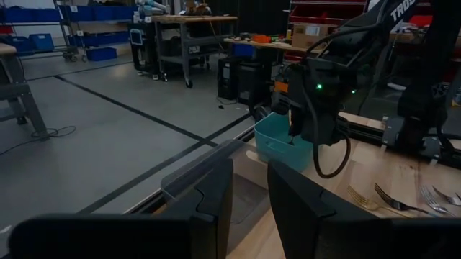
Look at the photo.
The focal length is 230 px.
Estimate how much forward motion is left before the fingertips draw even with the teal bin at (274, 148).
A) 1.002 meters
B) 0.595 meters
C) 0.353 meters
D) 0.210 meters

C

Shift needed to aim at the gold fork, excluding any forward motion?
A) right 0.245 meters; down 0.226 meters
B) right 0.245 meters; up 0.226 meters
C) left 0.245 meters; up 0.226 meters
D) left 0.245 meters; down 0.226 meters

A

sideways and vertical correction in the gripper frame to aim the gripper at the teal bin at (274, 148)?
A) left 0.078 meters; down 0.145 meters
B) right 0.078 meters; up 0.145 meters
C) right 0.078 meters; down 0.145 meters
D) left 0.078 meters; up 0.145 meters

C

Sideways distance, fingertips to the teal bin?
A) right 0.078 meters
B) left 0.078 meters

A

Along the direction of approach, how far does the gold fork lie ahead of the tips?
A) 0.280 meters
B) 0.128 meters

A

